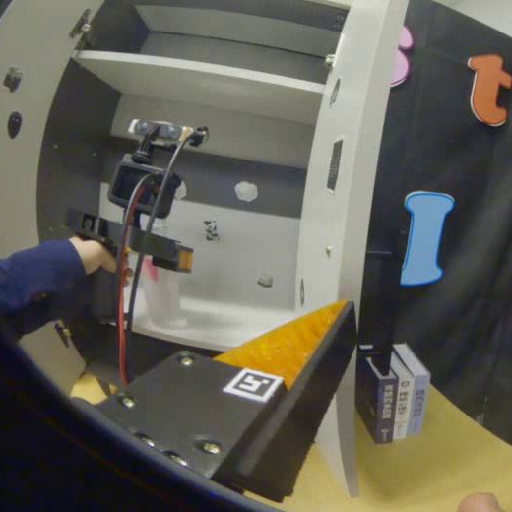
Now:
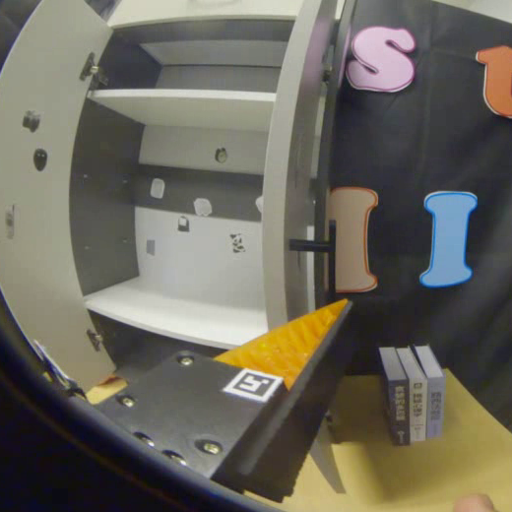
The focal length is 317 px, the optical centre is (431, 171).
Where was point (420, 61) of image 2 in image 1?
[416, 60]
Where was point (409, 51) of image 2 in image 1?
[406, 48]
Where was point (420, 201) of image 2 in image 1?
[401, 199]
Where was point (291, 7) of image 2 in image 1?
out of view
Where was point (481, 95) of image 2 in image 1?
[469, 100]
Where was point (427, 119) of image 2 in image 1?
[414, 119]
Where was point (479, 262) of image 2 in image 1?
[449, 263]
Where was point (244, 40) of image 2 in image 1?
[247, 15]
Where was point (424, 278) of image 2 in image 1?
[398, 276]
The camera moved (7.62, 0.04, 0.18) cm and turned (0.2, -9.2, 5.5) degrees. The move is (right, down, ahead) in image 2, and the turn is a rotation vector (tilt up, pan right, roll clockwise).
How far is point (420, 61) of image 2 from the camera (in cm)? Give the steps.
Match in image 1: (416, 60)
Lens distortion: too large to triangulate
Estimated depth: about 77.4 cm
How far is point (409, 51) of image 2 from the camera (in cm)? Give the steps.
Match in image 1: (406, 48)
Lens distortion: too large to triangulate
Estimated depth: about 76.6 cm
